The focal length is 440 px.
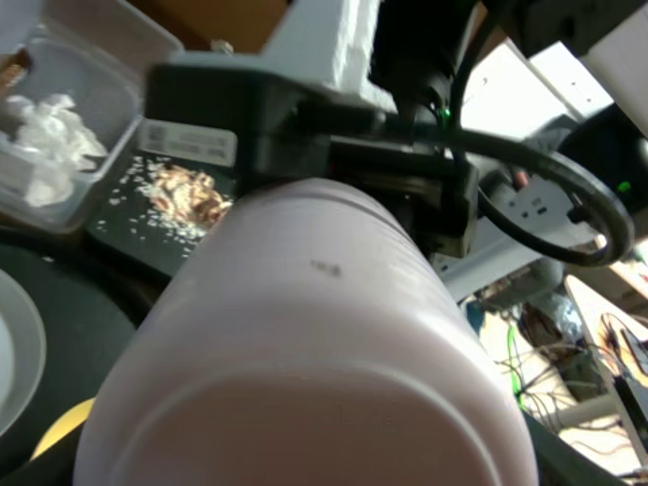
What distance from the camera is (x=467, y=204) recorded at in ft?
0.477

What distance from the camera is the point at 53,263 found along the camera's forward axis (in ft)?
1.406

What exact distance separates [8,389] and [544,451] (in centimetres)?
41.8

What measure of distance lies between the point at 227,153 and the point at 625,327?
167.9 cm

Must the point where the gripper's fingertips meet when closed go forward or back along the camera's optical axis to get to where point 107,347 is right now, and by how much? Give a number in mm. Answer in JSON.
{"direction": "forward", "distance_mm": 324}

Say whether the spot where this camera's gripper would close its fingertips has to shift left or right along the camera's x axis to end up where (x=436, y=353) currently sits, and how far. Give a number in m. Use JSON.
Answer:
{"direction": "right", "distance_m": 0.018}

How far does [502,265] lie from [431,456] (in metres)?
0.390

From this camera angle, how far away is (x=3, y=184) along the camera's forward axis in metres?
0.400

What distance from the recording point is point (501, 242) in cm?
40.4

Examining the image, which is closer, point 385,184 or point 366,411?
point 366,411

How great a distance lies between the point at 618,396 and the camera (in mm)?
1154

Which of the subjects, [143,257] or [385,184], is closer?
[385,184]

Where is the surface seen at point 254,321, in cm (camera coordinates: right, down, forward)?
(-0.9, 1.0, 5.8)

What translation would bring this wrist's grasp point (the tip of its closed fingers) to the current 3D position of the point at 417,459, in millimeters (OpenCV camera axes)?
(16, -6, -39)

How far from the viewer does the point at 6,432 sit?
0.334 metres

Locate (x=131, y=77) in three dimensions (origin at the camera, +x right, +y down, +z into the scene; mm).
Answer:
(-285, -245, 638)

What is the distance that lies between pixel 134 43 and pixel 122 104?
0.300ft

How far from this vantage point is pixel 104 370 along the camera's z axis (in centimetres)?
40.7

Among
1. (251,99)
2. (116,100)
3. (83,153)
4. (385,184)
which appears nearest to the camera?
(251,99)

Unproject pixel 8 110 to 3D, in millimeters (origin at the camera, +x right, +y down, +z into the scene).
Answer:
(-346, -146, 466)

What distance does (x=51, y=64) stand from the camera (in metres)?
0.570

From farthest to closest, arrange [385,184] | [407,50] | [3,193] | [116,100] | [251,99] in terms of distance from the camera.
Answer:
1. [116,100]
2. [3,193]
3. [407,50]
4. [385,184]
5. [251,99]

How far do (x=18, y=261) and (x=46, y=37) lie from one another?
0.365 m

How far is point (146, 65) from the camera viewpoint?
0.630 m

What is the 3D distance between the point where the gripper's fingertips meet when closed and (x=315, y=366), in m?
0.045

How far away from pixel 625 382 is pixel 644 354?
301 mm

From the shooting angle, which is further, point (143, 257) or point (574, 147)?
point (143, 257)
